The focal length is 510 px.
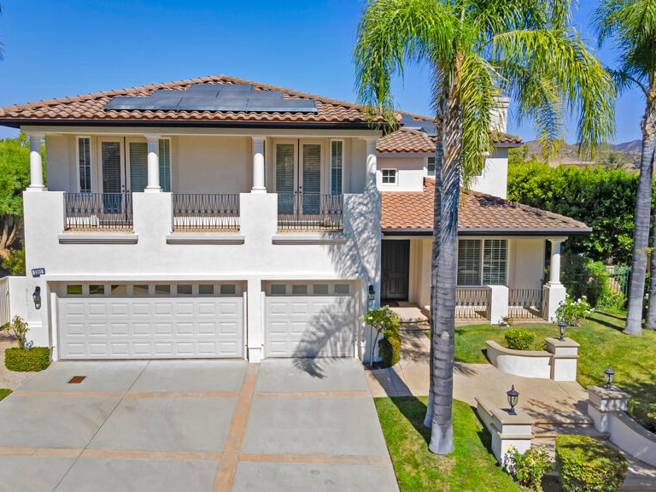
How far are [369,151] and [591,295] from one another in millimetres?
10975

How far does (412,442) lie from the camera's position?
30.3 ft

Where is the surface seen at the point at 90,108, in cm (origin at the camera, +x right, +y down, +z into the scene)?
(-587, -339, 1262)

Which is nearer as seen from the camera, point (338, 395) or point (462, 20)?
point (462, 20)

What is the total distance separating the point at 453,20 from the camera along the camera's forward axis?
7.75m

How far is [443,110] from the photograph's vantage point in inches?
335

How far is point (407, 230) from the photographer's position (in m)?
15.0

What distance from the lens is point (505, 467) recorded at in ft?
28.1

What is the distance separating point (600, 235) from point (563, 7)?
567 inches

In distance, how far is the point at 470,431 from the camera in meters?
9.58

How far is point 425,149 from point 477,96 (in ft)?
35.7

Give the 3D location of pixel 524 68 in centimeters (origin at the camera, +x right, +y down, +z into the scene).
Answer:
(320, -289, 836)

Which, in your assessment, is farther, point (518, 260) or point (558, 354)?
point (518, 260)

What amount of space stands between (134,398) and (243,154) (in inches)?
269

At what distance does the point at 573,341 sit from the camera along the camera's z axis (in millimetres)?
12827

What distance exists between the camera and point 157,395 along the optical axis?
36.7 feet

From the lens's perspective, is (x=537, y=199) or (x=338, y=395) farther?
(x=537, y=199)

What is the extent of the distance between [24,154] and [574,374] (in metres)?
25.8

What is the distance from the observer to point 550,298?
16233 millimetres

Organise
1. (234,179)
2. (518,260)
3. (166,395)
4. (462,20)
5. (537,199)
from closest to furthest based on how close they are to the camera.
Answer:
1. (462,20)
2. (166,395)
3. (234,179)
4. (518,260)
5. (537,199)

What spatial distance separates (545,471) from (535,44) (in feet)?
22.3

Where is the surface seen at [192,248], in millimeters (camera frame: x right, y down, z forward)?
(-3337, 53, 12573)

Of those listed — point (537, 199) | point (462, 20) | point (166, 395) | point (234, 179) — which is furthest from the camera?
point (537, 199)
